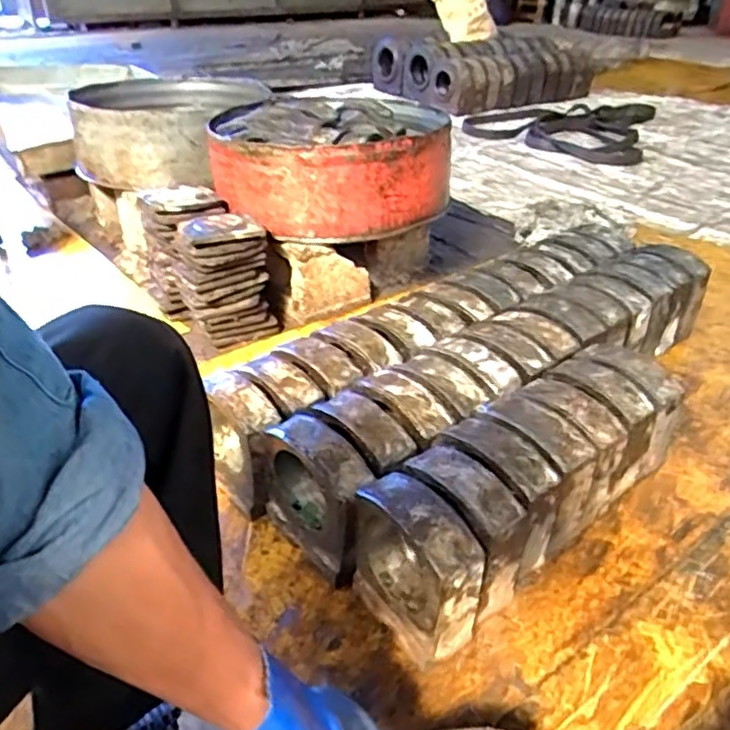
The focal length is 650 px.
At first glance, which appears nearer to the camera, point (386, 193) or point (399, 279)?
point (386, 193)

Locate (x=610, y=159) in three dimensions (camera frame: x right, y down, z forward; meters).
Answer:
(0.824, -0.690, 2.184)

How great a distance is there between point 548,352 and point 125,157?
1.183 metres

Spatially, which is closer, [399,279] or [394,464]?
[394,464]

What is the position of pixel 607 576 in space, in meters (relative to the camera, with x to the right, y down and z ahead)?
(0.332, 0.289, 0.889)

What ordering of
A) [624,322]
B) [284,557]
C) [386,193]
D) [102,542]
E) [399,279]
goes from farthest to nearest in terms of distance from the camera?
[399,279] > [386,193] > [624,322] > [284,557] > [102,542]

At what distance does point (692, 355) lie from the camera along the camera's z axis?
1.333 metres

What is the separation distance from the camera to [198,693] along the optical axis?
0.424 metres

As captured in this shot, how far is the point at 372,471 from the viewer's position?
0.835 meters

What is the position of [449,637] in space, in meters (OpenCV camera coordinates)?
(0.099, 0.318, 0.759)

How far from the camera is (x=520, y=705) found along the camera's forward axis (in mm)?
739

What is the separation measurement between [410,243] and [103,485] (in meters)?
1.325

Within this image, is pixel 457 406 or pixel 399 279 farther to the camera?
pixel 399 279

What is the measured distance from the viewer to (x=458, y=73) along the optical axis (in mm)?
2524

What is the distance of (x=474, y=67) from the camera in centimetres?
247.5

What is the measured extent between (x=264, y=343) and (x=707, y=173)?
164.4 cm

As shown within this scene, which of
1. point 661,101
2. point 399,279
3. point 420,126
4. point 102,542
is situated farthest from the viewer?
point 661,101

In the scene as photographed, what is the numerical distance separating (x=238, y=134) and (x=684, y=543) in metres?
1.105

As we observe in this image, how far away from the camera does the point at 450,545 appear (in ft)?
2.316

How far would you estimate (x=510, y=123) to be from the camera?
247.1 centimetres

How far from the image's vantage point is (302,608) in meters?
0.856

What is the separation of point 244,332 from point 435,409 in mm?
618

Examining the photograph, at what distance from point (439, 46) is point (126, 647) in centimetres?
255.2
